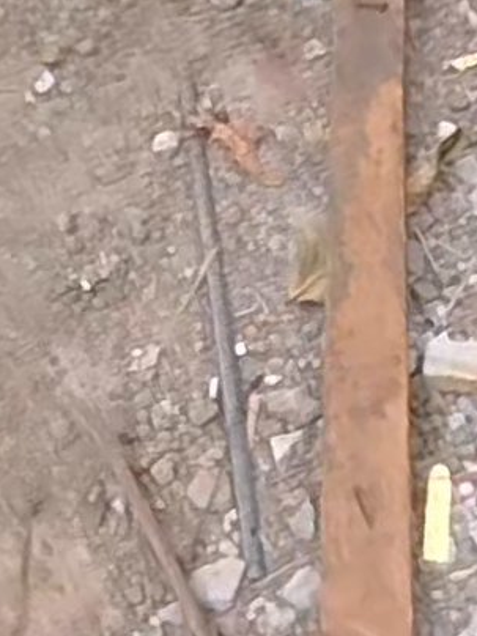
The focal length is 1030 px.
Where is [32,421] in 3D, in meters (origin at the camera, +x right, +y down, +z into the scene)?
(-0.130, 0.066, 0.667)

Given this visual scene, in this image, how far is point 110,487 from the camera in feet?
2.09

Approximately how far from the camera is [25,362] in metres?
0.69

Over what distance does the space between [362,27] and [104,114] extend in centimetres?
19.8

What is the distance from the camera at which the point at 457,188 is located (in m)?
0.74

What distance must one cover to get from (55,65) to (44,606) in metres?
0.41

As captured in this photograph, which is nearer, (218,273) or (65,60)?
(218,273)

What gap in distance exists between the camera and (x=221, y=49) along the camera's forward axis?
811 mm

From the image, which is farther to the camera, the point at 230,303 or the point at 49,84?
the point at 49,84

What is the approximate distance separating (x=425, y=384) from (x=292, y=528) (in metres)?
0.13

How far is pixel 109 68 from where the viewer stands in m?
0.81

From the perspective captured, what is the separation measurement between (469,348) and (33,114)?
36.2cm

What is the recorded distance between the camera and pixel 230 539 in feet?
2.03

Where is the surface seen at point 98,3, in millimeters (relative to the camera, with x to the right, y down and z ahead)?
(-106, -241, 843)

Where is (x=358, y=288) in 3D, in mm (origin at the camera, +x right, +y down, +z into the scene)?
(77, -18, 659)

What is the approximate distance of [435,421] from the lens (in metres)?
0.65

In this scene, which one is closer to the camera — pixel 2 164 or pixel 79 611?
pixel 79 611

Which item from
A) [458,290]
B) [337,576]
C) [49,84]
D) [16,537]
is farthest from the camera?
[49,84]

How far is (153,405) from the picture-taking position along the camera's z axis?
67.0 centimetres

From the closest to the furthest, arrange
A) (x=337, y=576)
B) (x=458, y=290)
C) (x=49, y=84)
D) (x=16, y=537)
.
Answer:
(x=337, y=576)
(x=16, y=537)
(x=458, y=290)
(x=49, y=84)

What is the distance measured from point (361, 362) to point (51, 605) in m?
0.23

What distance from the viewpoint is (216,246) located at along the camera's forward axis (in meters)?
0.72

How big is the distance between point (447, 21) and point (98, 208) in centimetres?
31.8
